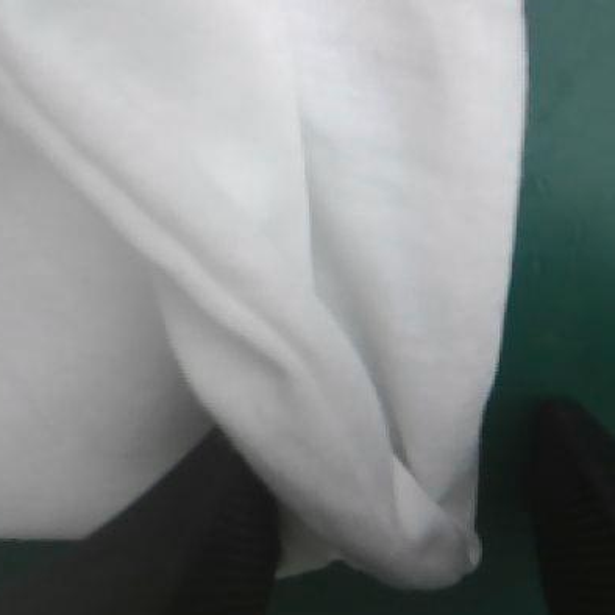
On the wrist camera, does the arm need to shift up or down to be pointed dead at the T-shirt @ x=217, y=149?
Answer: up
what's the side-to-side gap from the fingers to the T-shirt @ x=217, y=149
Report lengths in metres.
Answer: 0.024 meters to the left
